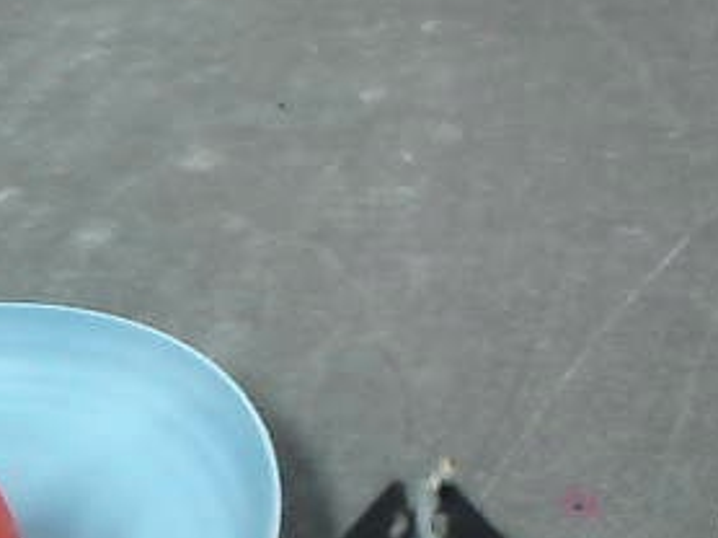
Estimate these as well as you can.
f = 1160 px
Work out how far point <579, 534> is from the camera's viewpoint. -> 28.6 cm.
Give the depth of point <373, 76> relative to the camera. -> 52.7 cm.
What is the distance between the camera and point <391, 65>? -> 53.7 cm.
Please compute the straight-line distance between point <481, 453> and point <703, 355>. -> 7.7 cm.
Please tell me the depth of point <680, 355> as seen from the camera. -> 33.9 cm.
From point <89, 223>, how far is point <391, 65>? -> 17.1 cm.
Tell me which of point <703, 355> and point <89, 223> sits nearer to the lens. -> Point <703, 355>.
I want to know how far point <481, 453> is from the camera. -> 31.4 cm.
